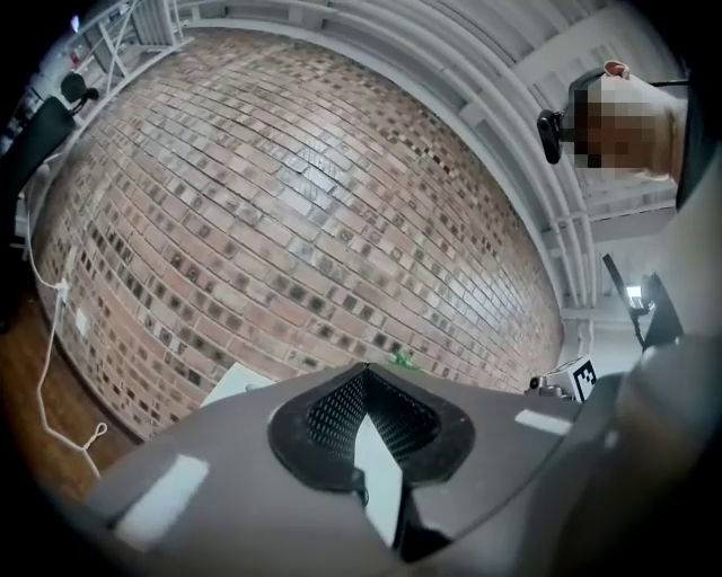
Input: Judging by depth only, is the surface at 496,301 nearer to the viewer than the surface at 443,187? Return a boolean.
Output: False
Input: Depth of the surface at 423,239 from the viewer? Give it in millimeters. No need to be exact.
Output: 674
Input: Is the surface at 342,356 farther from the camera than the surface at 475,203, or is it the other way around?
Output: surface at 475,203
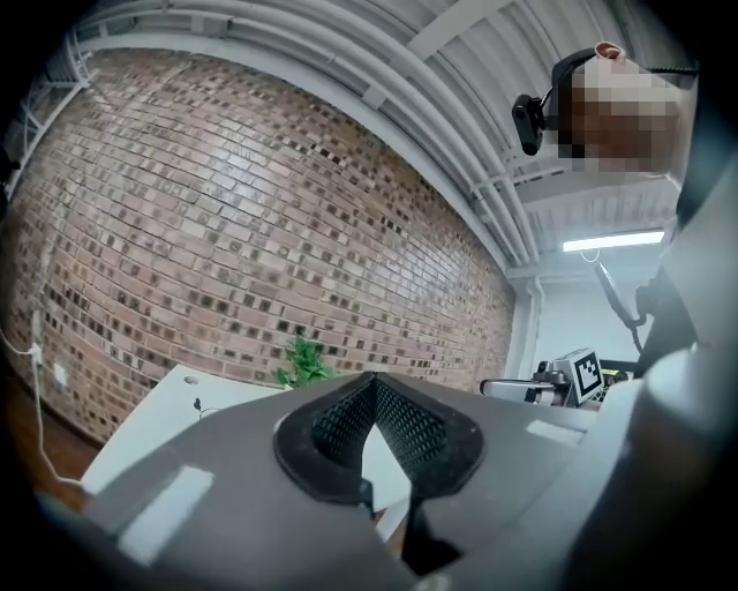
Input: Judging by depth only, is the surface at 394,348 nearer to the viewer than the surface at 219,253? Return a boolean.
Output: False
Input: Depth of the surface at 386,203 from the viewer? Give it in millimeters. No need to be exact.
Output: 1023
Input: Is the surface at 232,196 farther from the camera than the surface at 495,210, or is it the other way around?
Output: surface at 495,210
